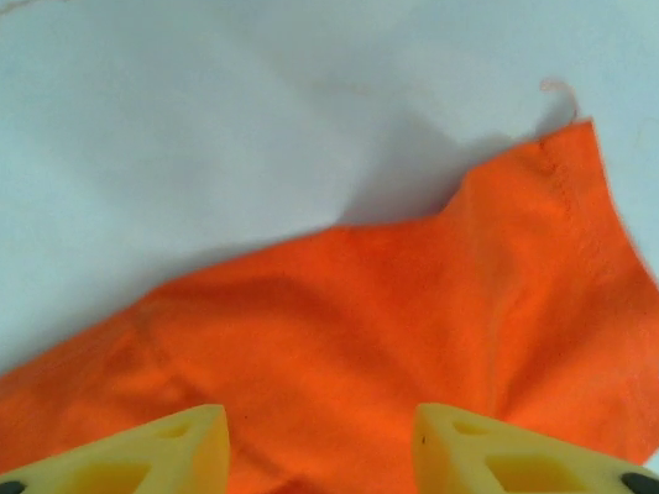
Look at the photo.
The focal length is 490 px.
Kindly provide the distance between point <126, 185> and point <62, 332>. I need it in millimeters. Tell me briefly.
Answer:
The vector from point <126, 185> to point <62, 332> has a length of 46mm.
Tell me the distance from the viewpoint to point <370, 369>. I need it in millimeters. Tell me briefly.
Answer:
The distance between the lens and point <370, 369> is 159mm.
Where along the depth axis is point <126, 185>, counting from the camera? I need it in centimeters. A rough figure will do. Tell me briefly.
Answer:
The estimated depth of point <126, 185> from the camera is 14cm.
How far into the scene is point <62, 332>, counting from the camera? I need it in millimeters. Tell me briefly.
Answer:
Point <62, 332> is at a depth of 136mm.
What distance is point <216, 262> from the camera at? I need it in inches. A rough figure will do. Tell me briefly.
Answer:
Point <216, 262> lies at roughly 6in from the camera.
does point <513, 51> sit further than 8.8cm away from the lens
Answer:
yes
